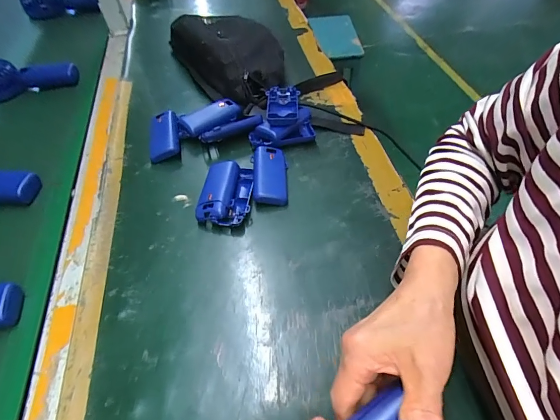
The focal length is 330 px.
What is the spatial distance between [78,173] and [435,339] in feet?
1.586

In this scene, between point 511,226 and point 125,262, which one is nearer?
point 511,226

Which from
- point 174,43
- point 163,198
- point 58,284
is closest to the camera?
point 58,284

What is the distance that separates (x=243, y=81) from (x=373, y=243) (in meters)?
0.322

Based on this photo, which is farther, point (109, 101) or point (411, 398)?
point (109, 101)

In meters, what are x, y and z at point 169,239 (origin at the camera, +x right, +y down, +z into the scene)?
(-0.132, 0.036, 0.388)

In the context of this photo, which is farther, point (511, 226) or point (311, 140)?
point (311, 140)

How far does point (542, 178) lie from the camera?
221mm

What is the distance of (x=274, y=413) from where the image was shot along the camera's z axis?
10.95 inches

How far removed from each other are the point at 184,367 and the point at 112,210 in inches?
8.89

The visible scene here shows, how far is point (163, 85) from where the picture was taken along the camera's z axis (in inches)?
24.88

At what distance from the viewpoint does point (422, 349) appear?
19.8 cm

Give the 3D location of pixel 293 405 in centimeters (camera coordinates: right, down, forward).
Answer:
(1.2, 16.9, 28.2)

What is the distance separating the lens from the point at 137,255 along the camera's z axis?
1.228 ft

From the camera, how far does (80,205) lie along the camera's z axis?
1.394 feet

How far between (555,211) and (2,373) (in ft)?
1.683

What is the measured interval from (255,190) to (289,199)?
4.6cm

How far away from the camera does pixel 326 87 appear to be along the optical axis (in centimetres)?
57.5

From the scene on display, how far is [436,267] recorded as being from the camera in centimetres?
23.5

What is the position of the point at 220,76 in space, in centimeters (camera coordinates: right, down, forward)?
(-10.0, -22.5, 55.1)

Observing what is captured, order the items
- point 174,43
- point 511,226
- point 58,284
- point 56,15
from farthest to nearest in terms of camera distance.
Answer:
1. point 56,15
2. point 174,43
3. point 58,284
4. point 511,226

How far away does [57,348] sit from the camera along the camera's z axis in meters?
0.310

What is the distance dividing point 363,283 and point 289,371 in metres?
0.117
